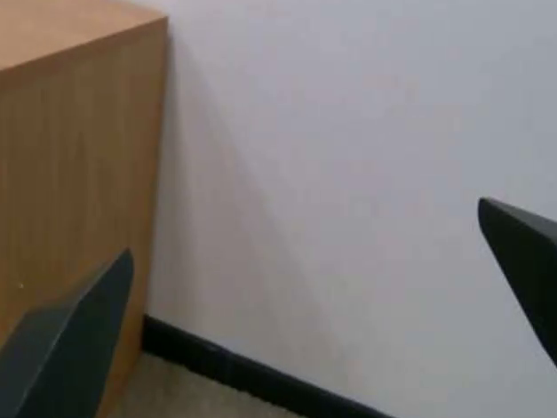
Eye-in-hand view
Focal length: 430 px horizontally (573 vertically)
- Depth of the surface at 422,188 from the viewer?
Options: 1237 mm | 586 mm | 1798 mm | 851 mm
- 586 mm
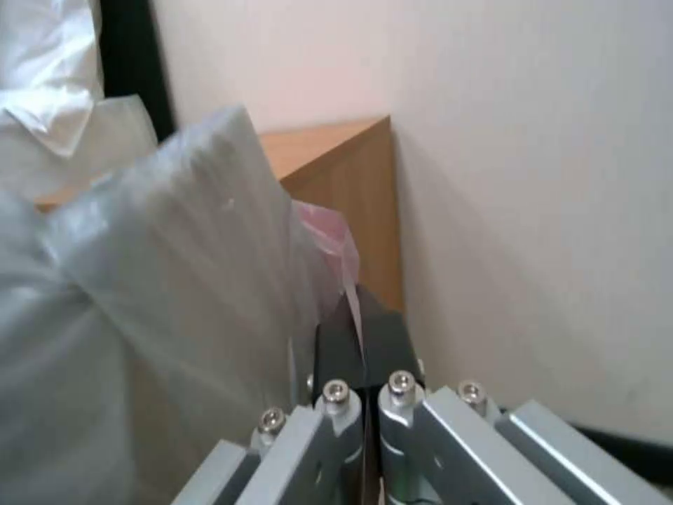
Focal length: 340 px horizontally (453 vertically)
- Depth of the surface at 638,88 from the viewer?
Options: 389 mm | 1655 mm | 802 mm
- 389 mm
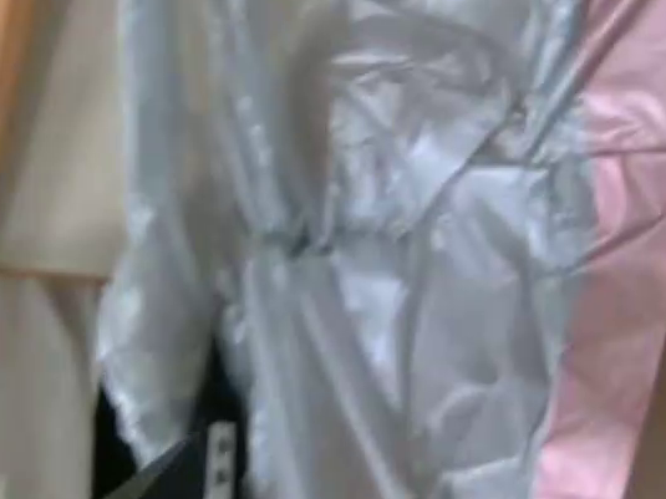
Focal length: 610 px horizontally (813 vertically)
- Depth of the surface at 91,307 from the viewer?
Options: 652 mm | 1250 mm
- 652 mm
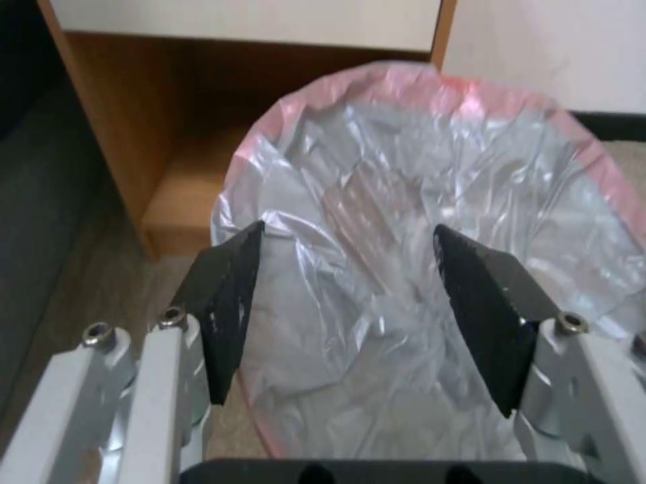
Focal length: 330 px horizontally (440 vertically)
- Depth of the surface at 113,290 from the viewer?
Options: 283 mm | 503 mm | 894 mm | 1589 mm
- 503 mm
